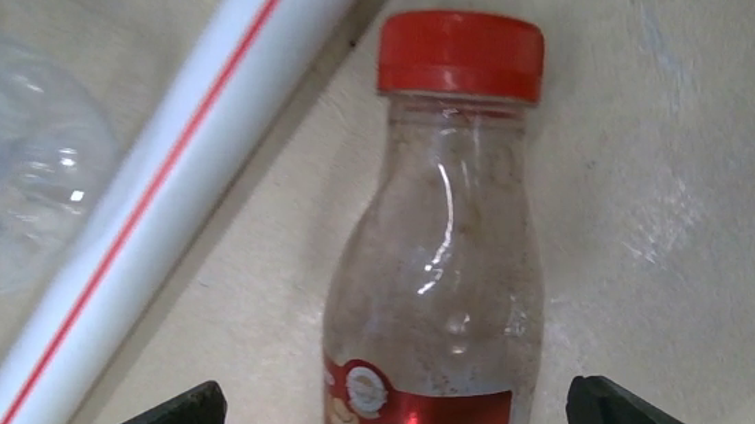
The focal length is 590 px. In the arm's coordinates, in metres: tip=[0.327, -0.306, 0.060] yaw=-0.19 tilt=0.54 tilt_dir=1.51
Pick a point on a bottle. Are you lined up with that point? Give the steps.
Bottle: pixel (434, 299)
Where the gripper would land: (406, 386)
Offset right in the picture ≈ 0.007 m
Offset up in the picture ≈ 0.024 m
Picture right, in the arm's axes = (cos(yaw), sin(yaw)) = (cos(-0.19), sin(-0.19)) = (0.982, -0.189)
Picture up, in the arm's axes = (-sin(yaw), cos(yaw)) = (0.189, 0.982)
Move = offset right × picture right + offset up × picture up = 0.007 × (0.982, -0.189) + 0.024 × (0.189, 0.982) = (0.011, 0.022) m
New position = tip + move = (0.327, -0.306) + (0.011, 0.022) = (0.338, -0.284) m
Distance to move = √(0.011² + 0.022²) = 0.025 m
Lined up (within 0.02 m)? 0.025 ≥ 0.02, so no
